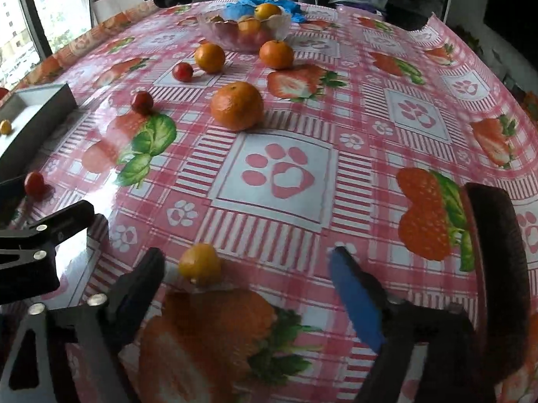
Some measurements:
the large orange @ [237, 102] width across = 39 millimeters
the yellow fruit @ [198, 264] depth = 106 millimeters
depth of the red tomato @ [181, 72] = 224 millimeters
the large orange @ [237, 102] depth estimate = 158 millimeters
